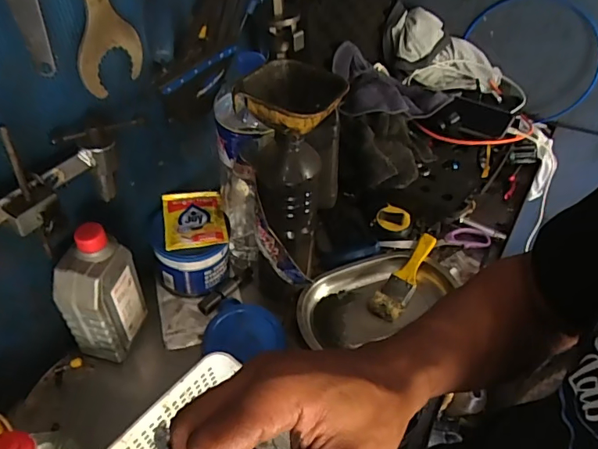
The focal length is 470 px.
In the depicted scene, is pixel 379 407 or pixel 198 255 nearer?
pixel 379 407

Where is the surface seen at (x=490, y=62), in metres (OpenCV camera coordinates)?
(0.372, -0.315, 0.924)

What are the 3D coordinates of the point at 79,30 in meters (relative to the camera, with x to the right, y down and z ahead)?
(-0.203, -0.179, 0.437)

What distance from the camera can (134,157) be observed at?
0.565 m

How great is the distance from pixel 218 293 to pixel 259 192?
0.193 meters

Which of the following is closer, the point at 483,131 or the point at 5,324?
the point at 5,324

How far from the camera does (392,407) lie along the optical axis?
24.4cm

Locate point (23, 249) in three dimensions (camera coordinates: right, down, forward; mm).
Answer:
(-281, 26, 481)

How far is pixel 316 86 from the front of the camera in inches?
19.63

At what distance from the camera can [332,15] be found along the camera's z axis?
0.758 meters

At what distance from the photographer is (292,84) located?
0.499m

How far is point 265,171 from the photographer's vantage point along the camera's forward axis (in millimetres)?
522

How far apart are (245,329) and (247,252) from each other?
0.401ft

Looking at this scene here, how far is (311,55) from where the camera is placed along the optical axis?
27.36 inches

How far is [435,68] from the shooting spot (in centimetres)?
92.2

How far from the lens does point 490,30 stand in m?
0.893

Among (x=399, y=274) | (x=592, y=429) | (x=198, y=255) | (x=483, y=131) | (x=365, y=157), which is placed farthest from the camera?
(x=483, y=131)

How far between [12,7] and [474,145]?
25.93 inches

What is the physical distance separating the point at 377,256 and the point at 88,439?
17.05 inches

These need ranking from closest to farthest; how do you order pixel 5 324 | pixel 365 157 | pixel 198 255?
pixel 5 324 → pixel 198 255 → pixel 365 157

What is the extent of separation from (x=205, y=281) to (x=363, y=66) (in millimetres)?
464

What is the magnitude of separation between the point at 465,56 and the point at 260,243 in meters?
0.611

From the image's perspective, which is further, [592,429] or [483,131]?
[483,131]
